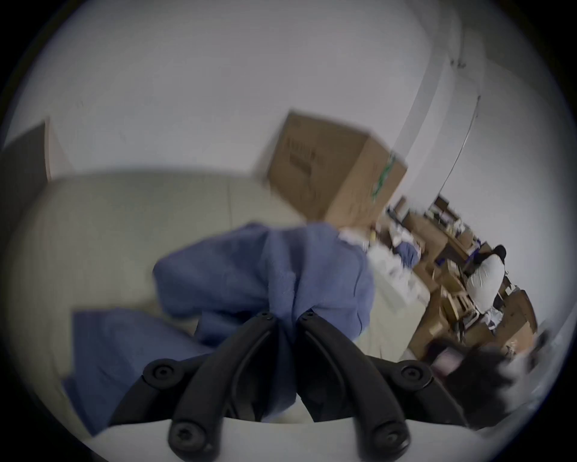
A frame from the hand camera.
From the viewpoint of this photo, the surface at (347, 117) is 107.5 cm away.
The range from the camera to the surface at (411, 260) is 85.5 cm.
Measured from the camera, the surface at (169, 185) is 57.7 cm away.
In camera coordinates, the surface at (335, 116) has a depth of 103.6 cm.
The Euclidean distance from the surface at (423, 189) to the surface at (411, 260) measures 198.4 cm.
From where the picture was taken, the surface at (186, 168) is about 75.9 cm away.
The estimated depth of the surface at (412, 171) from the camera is 196.2 cm.
